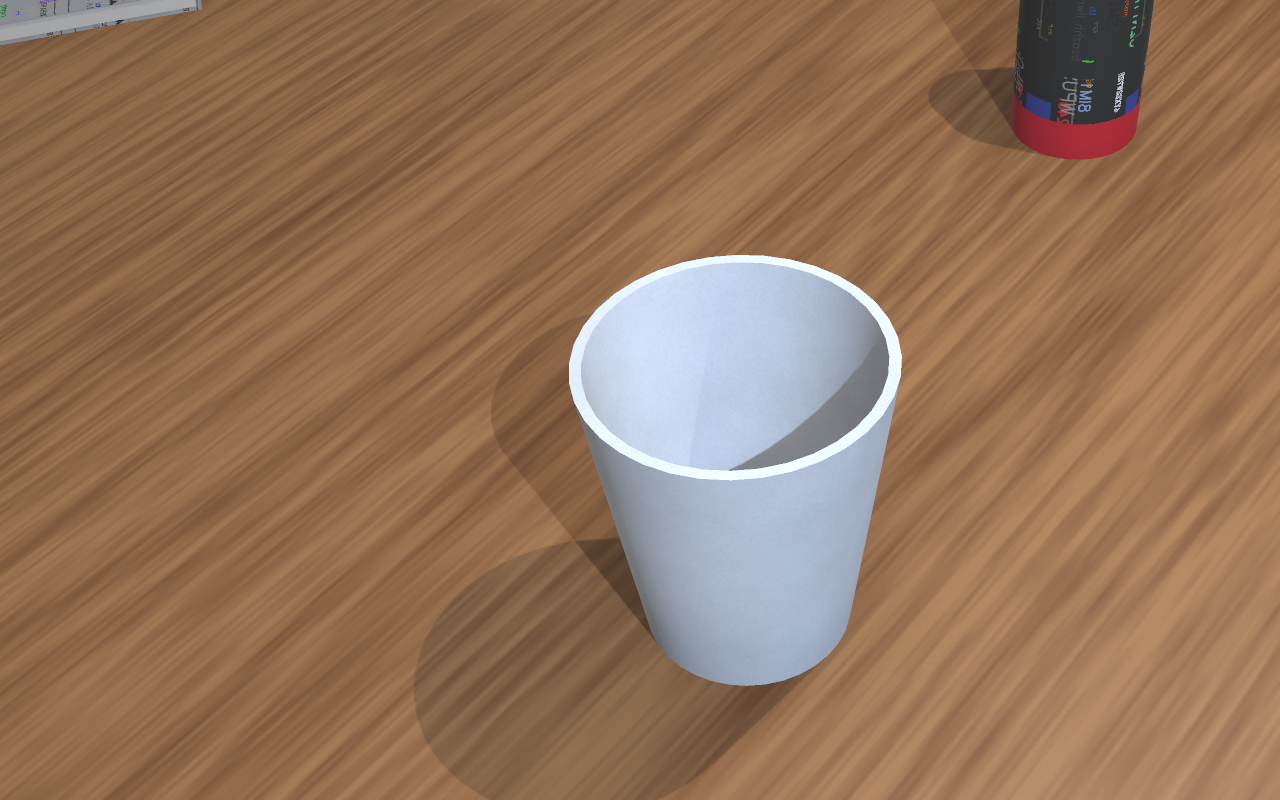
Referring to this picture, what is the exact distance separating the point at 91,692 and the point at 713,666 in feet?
0.565

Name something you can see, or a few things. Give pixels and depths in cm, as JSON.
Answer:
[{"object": "cup", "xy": [732, 405], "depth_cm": 48.8}]

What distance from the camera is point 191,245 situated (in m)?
0.638

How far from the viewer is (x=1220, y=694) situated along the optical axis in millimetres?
463

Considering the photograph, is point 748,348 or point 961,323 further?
point 961,323

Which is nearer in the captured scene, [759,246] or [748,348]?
[748,348]

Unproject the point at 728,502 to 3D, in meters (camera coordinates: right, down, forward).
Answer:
(0.020, 0.024, 0.413)

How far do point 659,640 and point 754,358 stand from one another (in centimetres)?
8.1

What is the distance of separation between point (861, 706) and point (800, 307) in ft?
0.347

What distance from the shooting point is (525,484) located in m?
0.539

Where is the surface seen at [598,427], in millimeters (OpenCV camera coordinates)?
(-10, 6, 422)

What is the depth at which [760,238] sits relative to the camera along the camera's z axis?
2.018 feet

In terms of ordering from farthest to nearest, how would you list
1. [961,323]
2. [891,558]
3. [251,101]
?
[251,101] > [961,323] > [891,558]

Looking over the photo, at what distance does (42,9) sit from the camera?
747 mm

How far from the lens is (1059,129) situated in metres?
0.626

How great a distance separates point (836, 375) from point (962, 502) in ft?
0.250

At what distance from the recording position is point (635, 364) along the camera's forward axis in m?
0.467

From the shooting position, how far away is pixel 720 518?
41.8cm
